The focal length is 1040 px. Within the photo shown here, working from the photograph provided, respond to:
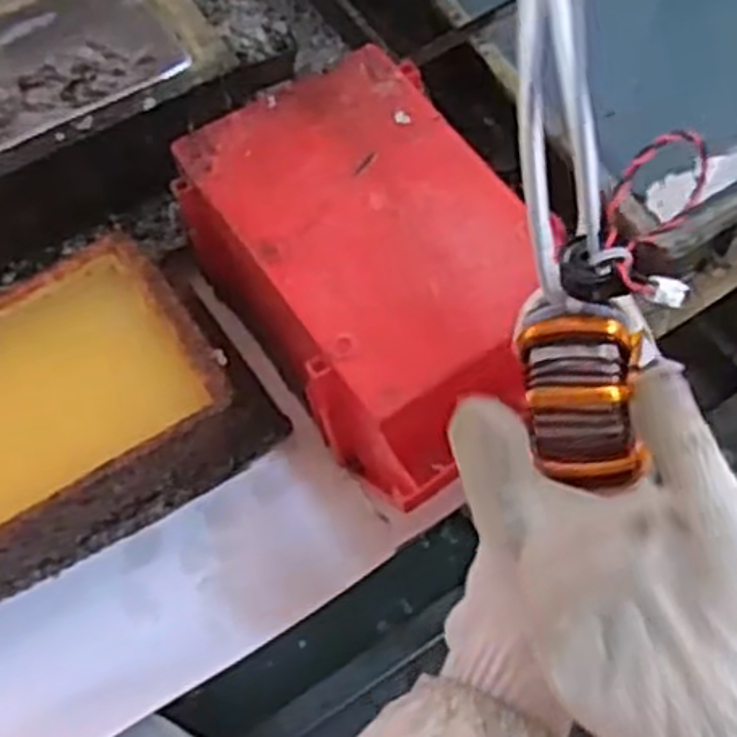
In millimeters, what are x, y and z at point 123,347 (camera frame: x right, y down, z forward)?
(-134, -13, 613)

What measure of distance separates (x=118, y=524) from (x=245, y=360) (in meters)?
0.12

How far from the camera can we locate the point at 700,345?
147.6 cm

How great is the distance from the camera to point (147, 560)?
59.5 centimetres

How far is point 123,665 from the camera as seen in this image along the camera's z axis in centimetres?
57.2

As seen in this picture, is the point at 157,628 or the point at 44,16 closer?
the point at 157,628

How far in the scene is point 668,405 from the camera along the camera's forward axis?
356mm

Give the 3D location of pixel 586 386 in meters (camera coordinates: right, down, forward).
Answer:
(0.083, 0.007, 0.387)

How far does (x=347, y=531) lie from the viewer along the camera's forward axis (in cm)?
58.2

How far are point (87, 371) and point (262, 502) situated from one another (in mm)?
121

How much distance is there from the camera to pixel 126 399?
0.61 metres

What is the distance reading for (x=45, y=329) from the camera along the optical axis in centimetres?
61.0

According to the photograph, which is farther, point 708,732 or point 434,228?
point 434,228

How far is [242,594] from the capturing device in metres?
0.58

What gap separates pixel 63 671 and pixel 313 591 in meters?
0.13

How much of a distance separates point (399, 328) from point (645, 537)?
241 millimetres

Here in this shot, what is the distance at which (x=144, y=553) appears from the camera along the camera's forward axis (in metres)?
0.60

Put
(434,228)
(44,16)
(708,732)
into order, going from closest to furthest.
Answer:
(708,732) → (434,228) → (44,16)

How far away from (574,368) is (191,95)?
36.3 cm

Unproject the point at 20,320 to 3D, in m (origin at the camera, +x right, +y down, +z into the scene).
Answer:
(-0.187, -0.027, 0.609)

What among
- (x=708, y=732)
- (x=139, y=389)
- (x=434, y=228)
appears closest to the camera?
(x=708, y=732)

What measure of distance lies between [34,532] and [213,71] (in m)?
0.28

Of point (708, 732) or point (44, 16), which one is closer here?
point (708, 732)
